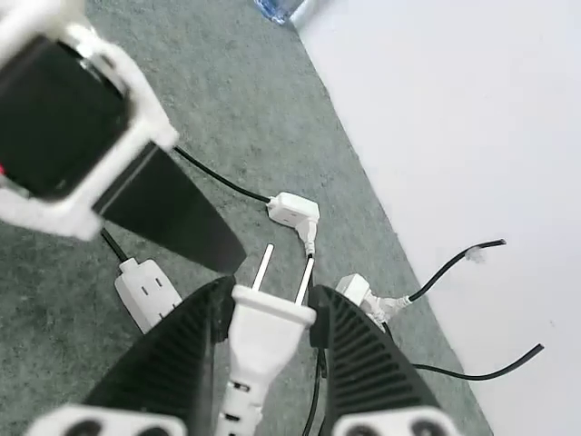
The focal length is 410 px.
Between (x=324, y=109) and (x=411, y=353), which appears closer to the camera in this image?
(x=411, y=353)

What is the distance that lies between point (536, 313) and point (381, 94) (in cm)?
32.6

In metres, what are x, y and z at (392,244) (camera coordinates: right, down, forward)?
(0.125, 0.035, 0.546)

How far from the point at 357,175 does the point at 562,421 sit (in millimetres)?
379

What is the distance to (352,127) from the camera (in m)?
0.578

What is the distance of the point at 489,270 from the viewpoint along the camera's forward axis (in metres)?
0.496

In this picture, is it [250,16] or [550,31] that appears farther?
[250,16]

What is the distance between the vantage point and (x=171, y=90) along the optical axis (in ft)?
1.305

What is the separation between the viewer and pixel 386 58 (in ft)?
1.744

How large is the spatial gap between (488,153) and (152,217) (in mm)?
452

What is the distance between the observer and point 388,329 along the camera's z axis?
1.443ft

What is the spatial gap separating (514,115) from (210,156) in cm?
33.2

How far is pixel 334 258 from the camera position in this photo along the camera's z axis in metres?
0.459

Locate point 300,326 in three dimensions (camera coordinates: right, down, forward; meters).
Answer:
(0.000, 0.031, 0.117)

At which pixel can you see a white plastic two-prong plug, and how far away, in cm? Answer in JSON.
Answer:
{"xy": [263, 327], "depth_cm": 11.5}

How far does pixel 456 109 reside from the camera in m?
0.490

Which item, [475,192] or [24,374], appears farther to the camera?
[475,192]

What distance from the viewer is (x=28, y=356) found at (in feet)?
0.800
